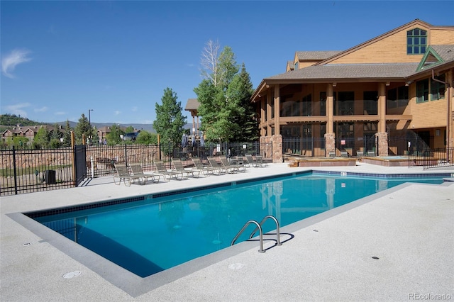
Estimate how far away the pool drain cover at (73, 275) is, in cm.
407.8
